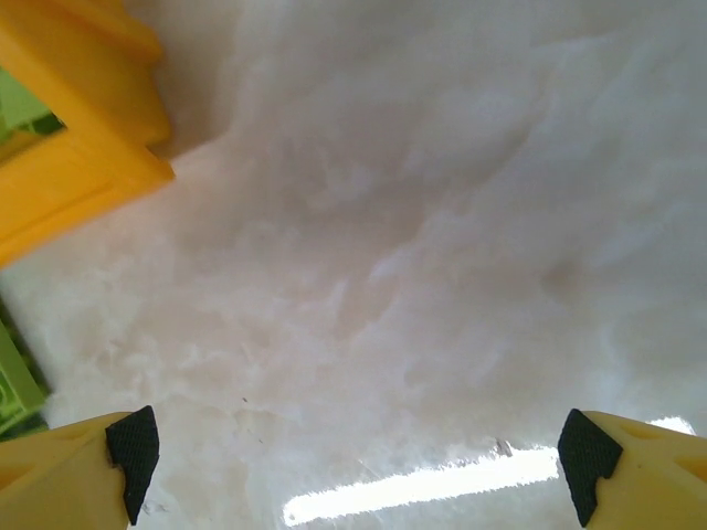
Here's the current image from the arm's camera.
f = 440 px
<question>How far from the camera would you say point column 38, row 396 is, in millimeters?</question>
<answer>Roughly 193 mm</answer>
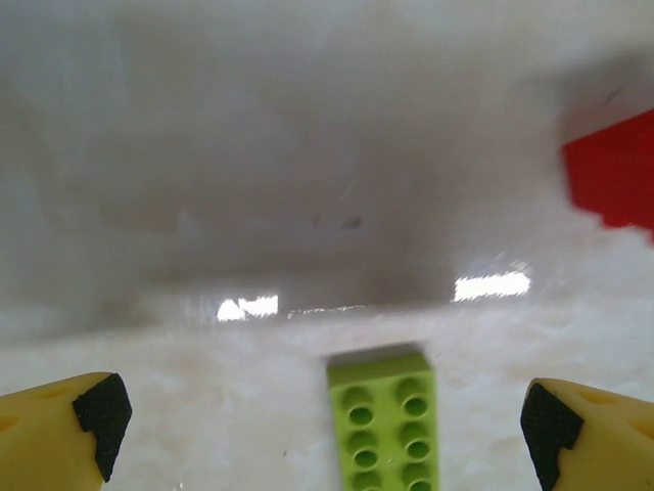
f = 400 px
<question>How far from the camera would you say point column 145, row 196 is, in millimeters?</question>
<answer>Roughly 104 mm</answer>
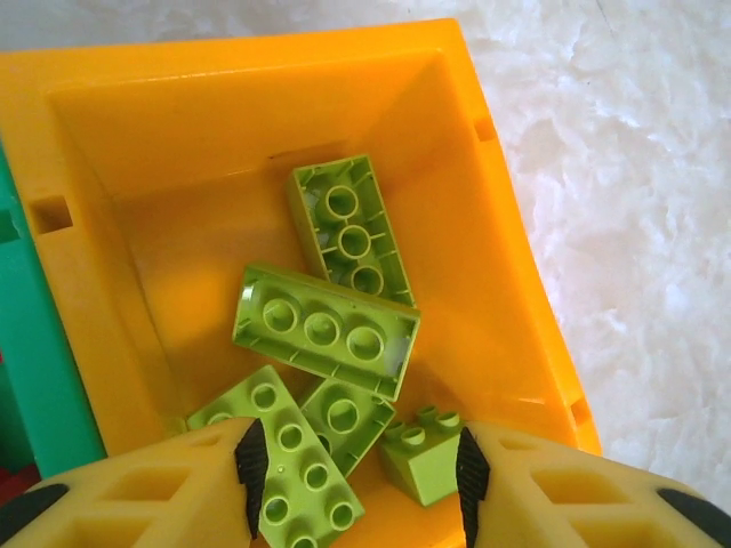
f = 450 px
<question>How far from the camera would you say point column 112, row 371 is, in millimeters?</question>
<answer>Roughly 91 mm</answer>
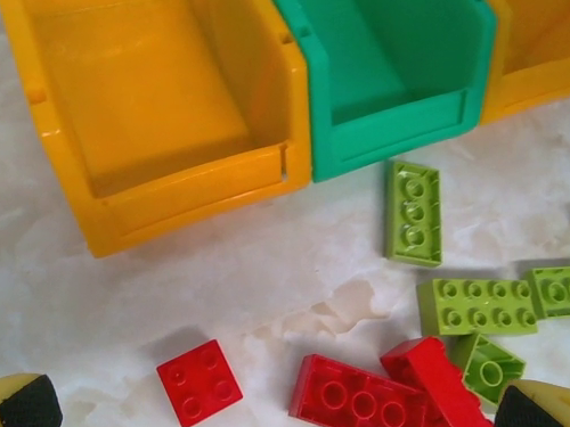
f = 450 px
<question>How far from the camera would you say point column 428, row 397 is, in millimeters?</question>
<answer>Roughly 222 mm</answer>
